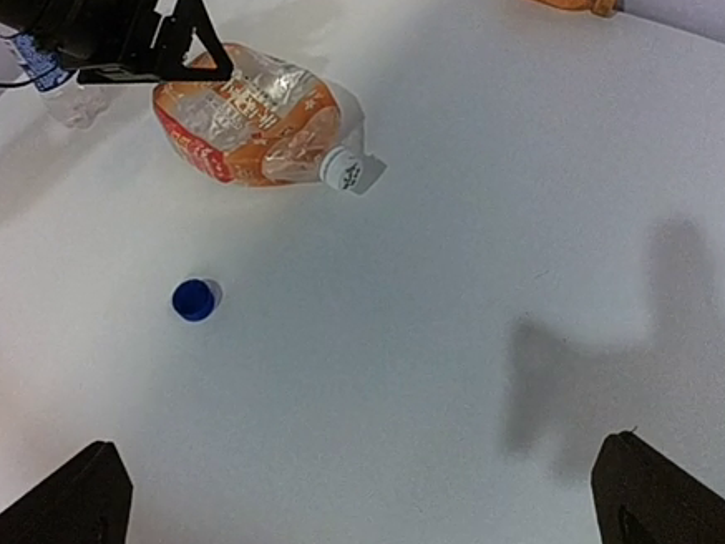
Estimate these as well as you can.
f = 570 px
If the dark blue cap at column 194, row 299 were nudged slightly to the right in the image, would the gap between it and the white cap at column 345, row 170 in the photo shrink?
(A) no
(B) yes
B
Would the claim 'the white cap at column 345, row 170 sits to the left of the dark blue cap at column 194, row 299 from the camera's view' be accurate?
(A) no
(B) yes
A
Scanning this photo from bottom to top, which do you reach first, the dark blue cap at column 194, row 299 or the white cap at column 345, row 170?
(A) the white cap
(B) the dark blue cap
B
